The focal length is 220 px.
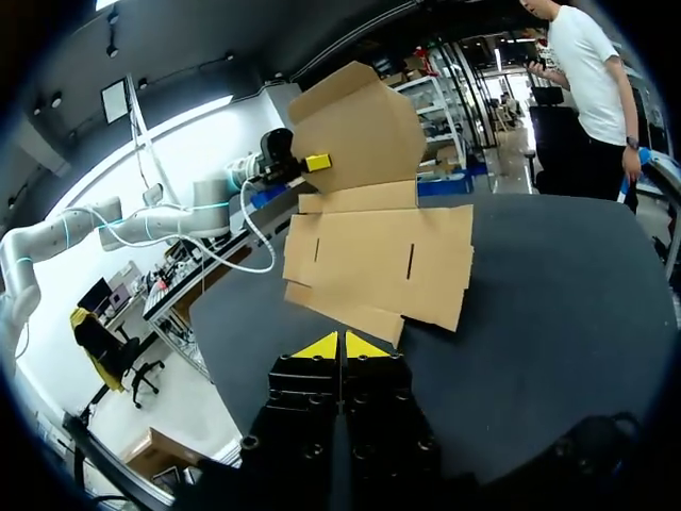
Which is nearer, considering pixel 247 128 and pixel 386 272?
pixel 386 272

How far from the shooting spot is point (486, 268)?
0.292 m

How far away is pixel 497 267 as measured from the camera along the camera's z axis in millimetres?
281

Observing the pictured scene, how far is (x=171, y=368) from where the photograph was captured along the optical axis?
160.5 centimetres

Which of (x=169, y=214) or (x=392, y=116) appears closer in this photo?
(x=392, y=116)

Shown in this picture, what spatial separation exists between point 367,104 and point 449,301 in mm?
261

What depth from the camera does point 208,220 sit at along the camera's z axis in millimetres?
465

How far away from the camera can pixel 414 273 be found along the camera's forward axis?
0.864 ft

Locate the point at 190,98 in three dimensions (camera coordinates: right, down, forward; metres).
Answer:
(-2.312, -2.392, 2.170)

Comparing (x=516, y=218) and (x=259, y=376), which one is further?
(x=516, y=218)

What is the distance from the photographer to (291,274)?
0.447m

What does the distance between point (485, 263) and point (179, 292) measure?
1.510 meters

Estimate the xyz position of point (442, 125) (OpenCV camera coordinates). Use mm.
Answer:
(1175, -1550, 2146)

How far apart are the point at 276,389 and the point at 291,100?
4313mm

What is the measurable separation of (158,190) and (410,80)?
105.85 inches

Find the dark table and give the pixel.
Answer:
(553, 309)

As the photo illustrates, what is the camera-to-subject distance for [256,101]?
306.6cm

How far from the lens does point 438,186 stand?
7.168 feet
